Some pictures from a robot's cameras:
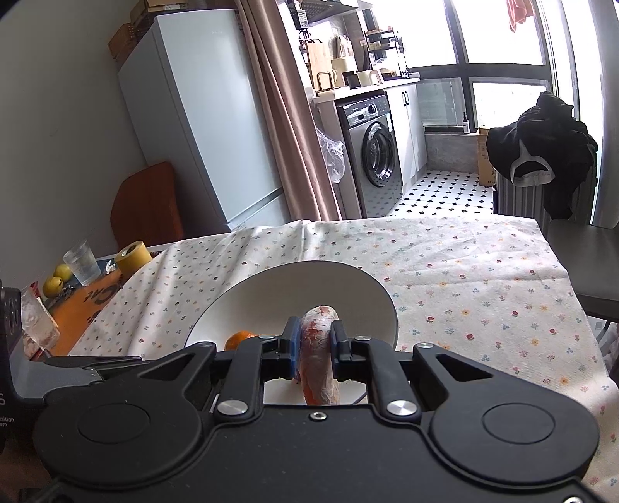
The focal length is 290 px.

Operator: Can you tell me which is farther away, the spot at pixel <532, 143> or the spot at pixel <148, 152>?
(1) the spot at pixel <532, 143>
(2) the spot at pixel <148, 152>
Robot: (2)
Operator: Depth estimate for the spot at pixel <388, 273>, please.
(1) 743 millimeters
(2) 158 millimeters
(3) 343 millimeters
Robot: (3)
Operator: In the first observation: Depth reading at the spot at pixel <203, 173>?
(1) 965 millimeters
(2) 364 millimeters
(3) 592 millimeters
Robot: (1)
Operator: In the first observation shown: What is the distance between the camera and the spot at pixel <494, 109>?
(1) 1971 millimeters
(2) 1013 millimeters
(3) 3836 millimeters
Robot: (1)
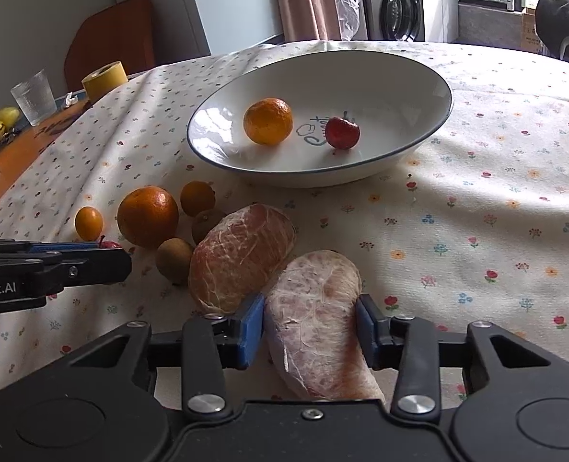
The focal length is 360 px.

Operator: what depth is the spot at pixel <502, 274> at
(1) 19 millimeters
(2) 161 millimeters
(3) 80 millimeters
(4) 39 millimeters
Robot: (2)
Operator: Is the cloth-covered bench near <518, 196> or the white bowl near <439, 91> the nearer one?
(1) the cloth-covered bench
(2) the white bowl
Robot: (1)
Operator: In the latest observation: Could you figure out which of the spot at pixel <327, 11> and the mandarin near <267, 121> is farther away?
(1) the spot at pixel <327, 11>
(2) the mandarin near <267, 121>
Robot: (1)
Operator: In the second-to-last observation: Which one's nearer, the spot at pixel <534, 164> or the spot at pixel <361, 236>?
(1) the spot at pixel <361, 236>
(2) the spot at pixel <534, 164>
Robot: (1)
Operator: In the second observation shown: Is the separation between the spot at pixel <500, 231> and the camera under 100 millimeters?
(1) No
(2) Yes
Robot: (1)
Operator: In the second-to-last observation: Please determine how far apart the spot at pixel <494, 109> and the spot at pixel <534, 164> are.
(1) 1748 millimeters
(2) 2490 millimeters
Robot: (1)
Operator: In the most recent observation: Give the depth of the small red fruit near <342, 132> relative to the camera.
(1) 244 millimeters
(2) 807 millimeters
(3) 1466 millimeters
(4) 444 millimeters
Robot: (1)
